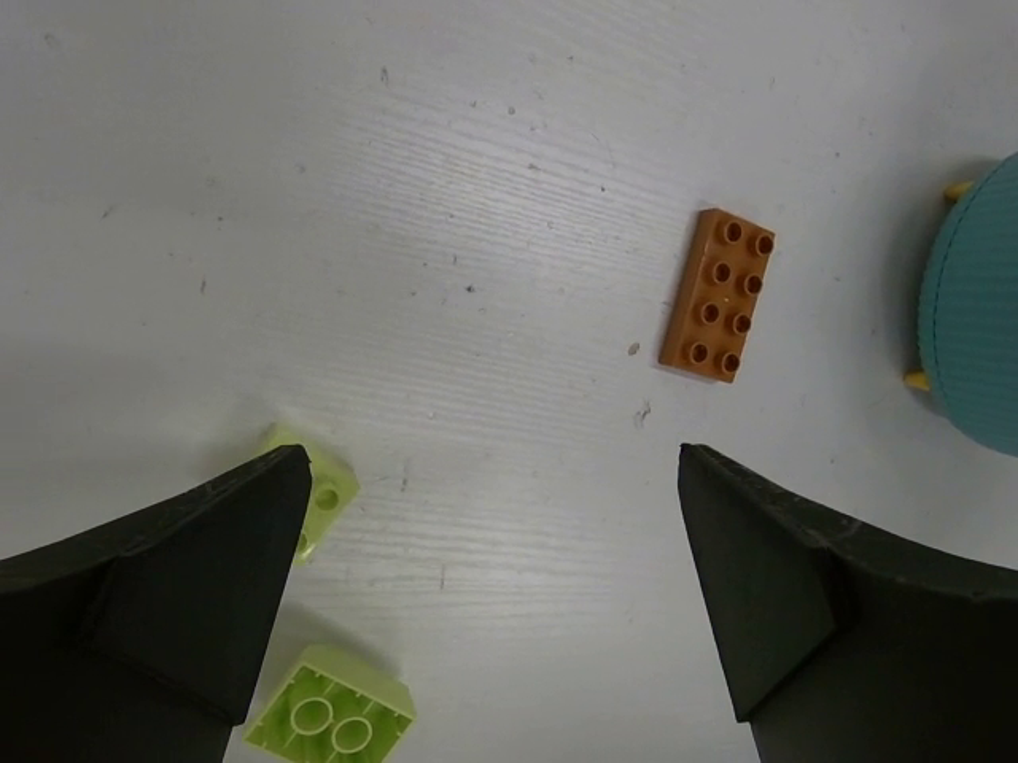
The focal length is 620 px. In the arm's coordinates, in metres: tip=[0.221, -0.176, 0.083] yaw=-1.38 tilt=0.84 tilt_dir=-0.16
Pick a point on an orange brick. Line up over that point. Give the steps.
Orange brick: pixel (719, 291)
Spot straight below the gripper: (421, 413)
Gap right in the picture: about 0.116 m
Gap up in the picture: about 0.043 m
Picture right, in the arm's axes = (cos(yaw), sin(yaw)) = (cos(-1.38), sin(-1.38)) = (0.190, -0.982)
Picture up, in the arm's axes = (-sin(yaw), cos(yaw)) = (0.982, 0.190)
Move = gap right * picture right + gap up * picture up = 0.116 * (0.190, -0.982) + 0.043 * (0.982, 0.190) = (0.064, -0.106) m
Target = tip + move = (0.221, -0.176) + (0.064, -0.106) = (0.285, -0.282) m
Distance to move = sqrt(0.064^2 + (-0.106)^2) = 0.124 m
Lined up already (within 0.02 m)? 0.124 >= 0.02, so no
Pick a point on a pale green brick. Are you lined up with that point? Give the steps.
Pale green brick: pixel (323, 490)
Spot straight below the gripper: (421, 413)
Gap right in the picture: about -0.035 m
Gap up in the picture: about -0.020 m
Picture right, in the arm's axes = (cos(yaw), sin(yaw)) = (cos(-1.38), sin(-1.38)) = (0.190, -0.982)
Picture up, in the arm's axes = (-sin(yaw), cos(yaw)) = (0.982, 0.190)
Move = gap right * picture right + gap up * picture up = -0.035 * (0.190, -0.982) + (-0.020) * (0.982, 0.190) = (-0.026, 0.031) m
Target = tip + move = (0.221, -0.176) + (-0.026, 0.031) = (0.195, -0.145) m
Distance to move = sqrt((-0.026)^2 + 0.031^2) = 0.040 m
Lined up (within 0.02 m)? 0.040 >= 0.02, so no
